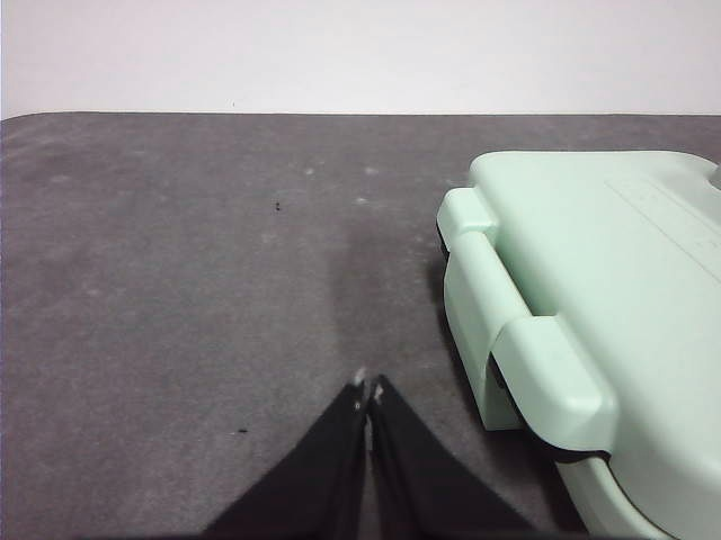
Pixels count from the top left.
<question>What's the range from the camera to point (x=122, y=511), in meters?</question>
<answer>about 0.217 meters</answer>
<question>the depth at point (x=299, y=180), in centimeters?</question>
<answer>about 50.6 centimeters</answer>
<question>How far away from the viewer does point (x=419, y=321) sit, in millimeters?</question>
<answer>about 329 millimeters</answer>
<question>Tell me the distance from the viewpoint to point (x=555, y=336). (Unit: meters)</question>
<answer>about 0.197 meters</answer>
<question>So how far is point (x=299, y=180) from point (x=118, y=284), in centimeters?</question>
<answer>about 21.1 centimeters</answer>
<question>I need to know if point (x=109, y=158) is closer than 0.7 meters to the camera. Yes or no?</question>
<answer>yes</answer>
